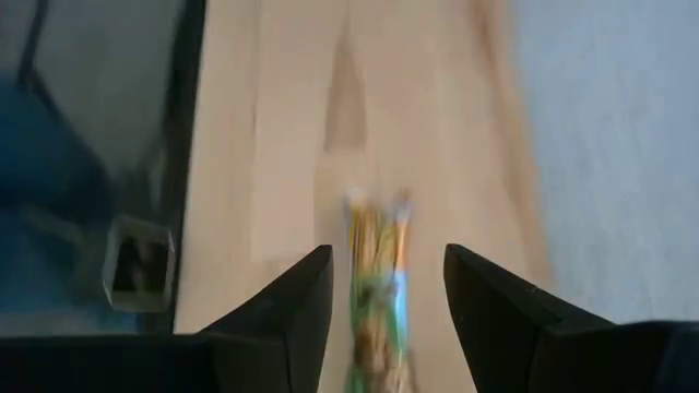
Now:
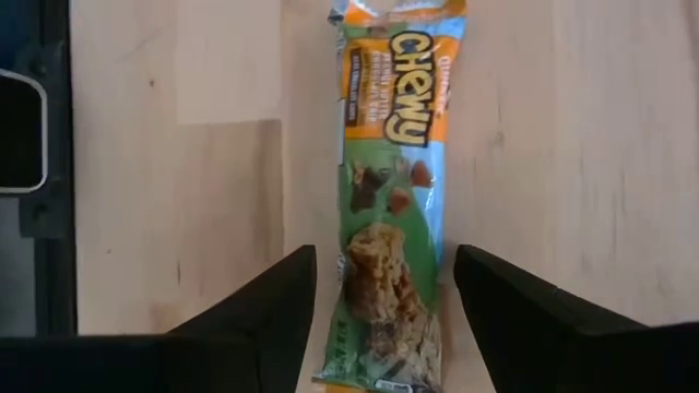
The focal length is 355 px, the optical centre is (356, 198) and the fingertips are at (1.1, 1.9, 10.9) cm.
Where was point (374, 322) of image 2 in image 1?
[370, 373]
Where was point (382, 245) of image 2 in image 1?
[374, 326]
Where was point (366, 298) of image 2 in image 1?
[366, 359]
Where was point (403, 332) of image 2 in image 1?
[388, 376]
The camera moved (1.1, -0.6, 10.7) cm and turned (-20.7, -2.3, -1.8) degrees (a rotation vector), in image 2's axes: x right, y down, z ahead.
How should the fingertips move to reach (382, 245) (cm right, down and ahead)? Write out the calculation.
Same point in image 1: (374, 326)
Lens distortion: too large to triangulate
Depth ≈ 9.6 cm
Right of the camera = (x - centre x) · depth / focal length = (382 - 356) · 9.6 / 355 = 0.7 cm
Down from the camera = (y - centre y) · depth / focal length = (245 - 198) · 9.6 / 355 = 1.3 cm
From the fingertips = (right, down, depth) - fingertips = (0.7, 1.3, 9.6) - (1.1, 1.9, 10.9) = (-0.4, -0.6, -1.3) cm
Between the fingers? maybe
